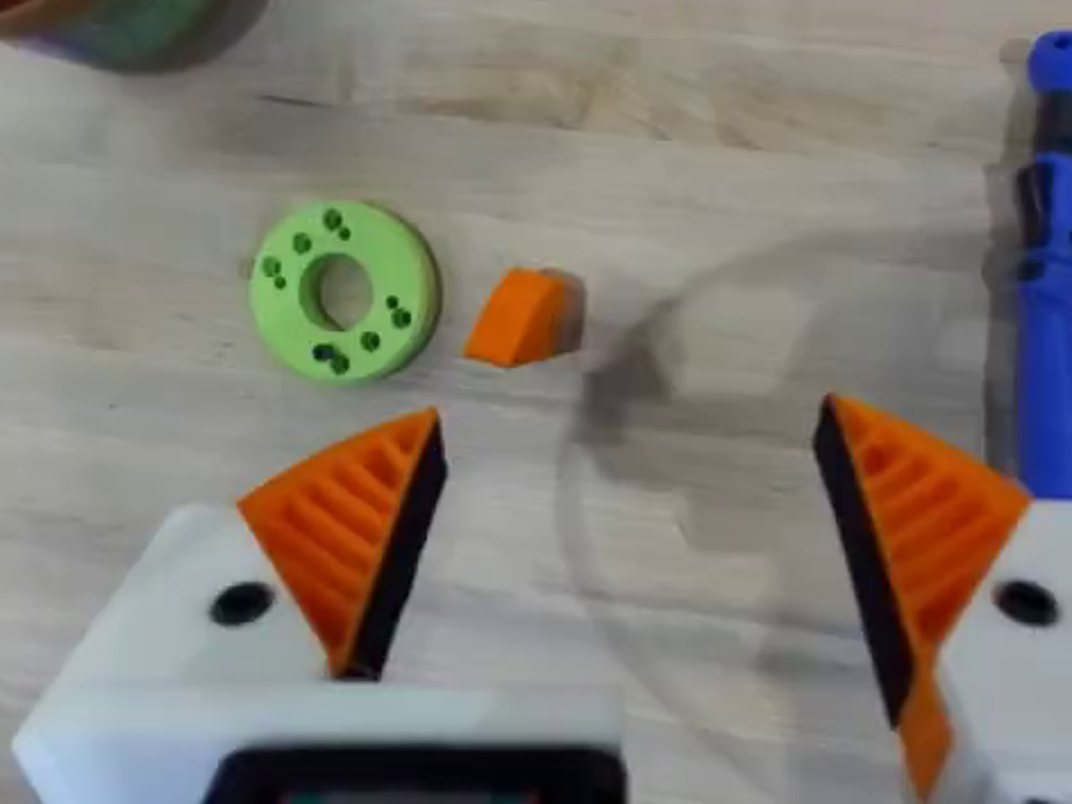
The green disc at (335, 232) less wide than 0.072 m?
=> no
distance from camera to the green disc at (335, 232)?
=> It's about 39.9 cm away.
